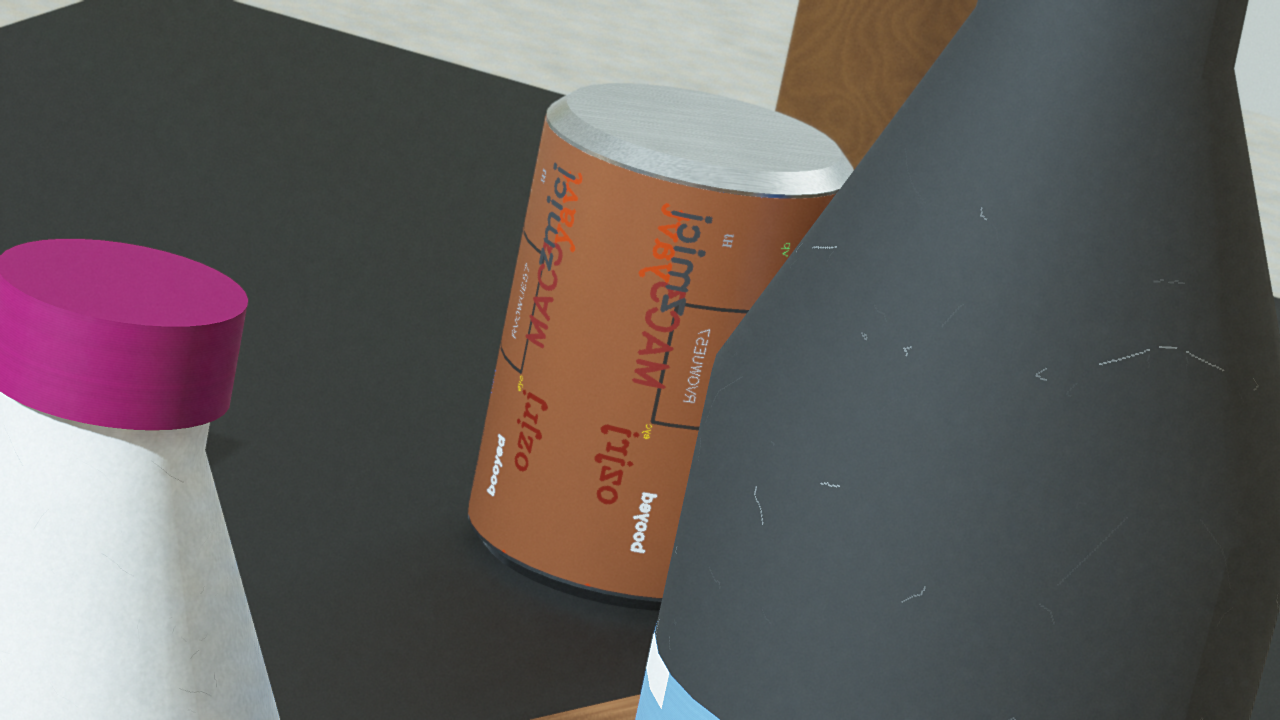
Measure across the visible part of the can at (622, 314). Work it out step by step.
Physical size ≈ 12.4 cm
Opposite edges: (511, 568), (719, 96)
Apparent size = √((719 - 511)² + (568 - 96)²) = 516 px
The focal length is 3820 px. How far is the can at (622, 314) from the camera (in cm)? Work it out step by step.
Distance = focal length · physical size / apparent size = 3820 · 12.4 / 516 = 91.8 cm
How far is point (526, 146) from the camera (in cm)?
127.0
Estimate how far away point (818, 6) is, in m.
3.215
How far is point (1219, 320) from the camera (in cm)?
45.1
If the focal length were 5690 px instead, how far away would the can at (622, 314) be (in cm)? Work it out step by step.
Distance = focal length · physical size / apparent size = 5690 · 12.4 / 516 = 136.7 cm
